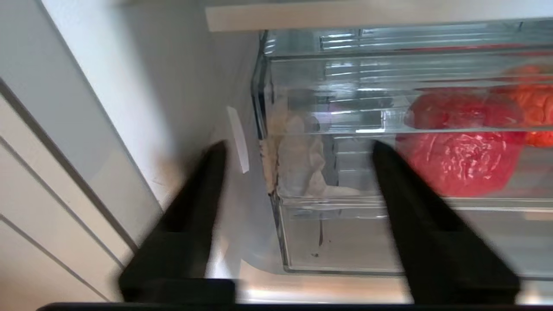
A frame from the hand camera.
Prompt: Give me the range from the camera to the point at (375,281). Answer in a sentence.
Response: The camera sees the point at (375,281) at a depth of 7.7 inches.

Prompt: Give the depth of the point at (95,151) relative to the camera. Answer in a sentence.
Response: In camera coordinates, the point at (95,151) has a depth of 4.2 inches.

Prompt: whether the point at (159,194) is farther from the viewer than the point at (74,99)
Response: yes

Prompt: Please tell me the depth of the point at (94,36) as seen from the camera. Answer in a sentence.
Response: Measured from the camera, the point at (94,36) is 3.4 inches away.

